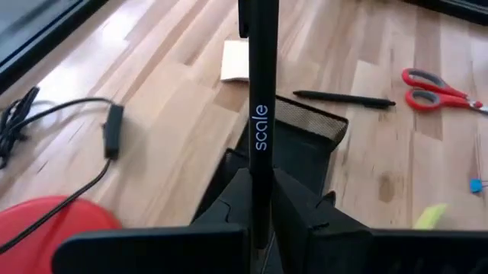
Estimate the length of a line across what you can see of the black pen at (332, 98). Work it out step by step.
Real size ≈ 14.4 cm
Edges: (293, 94), (394, 105)
Apparent size = sqrt((394 - 293)^2 + (105 - 94)^2) = 102 px
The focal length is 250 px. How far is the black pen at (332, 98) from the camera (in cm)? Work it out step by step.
Depth = focal length * real size / apparent size = 250 * 14.4 / 102 = 35.3 cm
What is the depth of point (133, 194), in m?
0.259
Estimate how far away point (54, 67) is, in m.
0.324
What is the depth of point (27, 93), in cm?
28.9
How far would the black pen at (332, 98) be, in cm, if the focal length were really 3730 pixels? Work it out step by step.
Depth = focal length * real size / apparent size = 3730 * 14.4 / 102 = 526.6 cm
